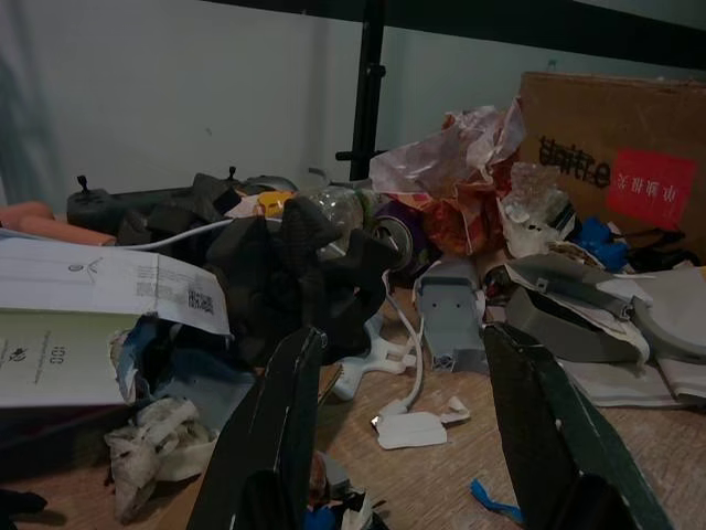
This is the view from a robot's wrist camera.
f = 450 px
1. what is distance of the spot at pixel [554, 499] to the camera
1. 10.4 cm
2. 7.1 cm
2.
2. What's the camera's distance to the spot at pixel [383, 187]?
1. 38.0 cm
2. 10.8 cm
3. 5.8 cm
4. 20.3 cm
1.
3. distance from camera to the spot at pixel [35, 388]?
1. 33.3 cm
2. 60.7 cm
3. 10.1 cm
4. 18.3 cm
4.
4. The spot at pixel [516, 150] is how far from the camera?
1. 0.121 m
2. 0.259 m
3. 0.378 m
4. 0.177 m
3.
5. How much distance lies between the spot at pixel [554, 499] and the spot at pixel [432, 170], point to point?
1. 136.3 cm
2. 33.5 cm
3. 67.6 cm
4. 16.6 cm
2.
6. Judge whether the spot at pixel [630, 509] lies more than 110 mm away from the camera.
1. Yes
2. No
2.
